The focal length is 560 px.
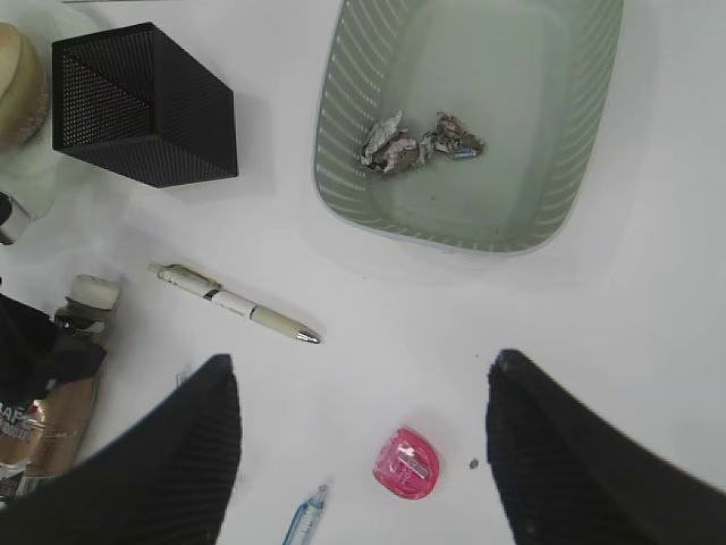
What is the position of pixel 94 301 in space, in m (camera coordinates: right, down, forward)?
(-0.198, 0.037, 0.411)

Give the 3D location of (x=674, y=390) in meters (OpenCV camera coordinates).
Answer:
(0.194, 0.088, 0.352)

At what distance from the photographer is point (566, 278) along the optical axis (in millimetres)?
374

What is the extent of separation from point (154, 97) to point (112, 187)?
15.4 cm

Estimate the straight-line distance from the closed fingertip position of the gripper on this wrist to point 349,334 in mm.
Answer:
283

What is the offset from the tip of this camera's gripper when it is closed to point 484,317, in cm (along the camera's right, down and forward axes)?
(8.4, 2.1, 26.2)

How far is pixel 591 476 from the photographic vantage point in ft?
0.239

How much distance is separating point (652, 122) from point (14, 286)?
1.674 feet

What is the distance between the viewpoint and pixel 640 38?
38.1 cm

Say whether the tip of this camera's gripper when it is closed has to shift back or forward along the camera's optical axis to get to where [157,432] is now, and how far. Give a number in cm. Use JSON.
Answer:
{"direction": "back", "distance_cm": 3.6}

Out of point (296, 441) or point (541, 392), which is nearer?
point (541, 392)

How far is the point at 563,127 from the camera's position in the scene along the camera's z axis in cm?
37.6

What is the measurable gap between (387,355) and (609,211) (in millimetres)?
179

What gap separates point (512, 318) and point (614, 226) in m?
0.090

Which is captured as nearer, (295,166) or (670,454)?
(670,454)

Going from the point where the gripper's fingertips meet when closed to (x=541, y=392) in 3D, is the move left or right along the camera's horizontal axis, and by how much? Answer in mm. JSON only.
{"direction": "right", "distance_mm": 31}

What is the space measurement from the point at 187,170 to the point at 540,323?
0.888 ft

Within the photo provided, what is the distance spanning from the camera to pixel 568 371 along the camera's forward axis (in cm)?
36.7

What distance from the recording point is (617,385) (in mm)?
360

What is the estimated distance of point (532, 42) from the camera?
394 mm

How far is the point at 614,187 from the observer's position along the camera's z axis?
14.70 inches

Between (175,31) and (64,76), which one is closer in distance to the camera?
(64,76)

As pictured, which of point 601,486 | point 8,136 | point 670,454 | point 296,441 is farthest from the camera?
point 8,136

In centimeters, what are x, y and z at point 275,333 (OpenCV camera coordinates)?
(-6.7, 6.2, 41.4)

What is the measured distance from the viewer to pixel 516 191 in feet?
1.262

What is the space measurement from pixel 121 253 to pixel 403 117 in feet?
0.818

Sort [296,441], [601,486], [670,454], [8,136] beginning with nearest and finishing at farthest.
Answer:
[601,486]
[670,454]
[296,441]
[8,136]
